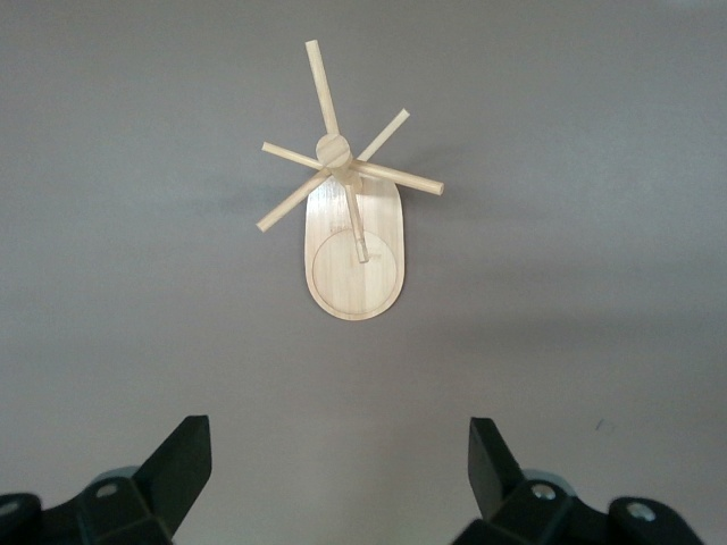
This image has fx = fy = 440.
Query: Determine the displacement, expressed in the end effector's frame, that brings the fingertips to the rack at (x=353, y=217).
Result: 0.004 m to the left; 0.098 m up; 0.291 m forward
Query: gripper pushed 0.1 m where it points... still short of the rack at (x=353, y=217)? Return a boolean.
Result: True
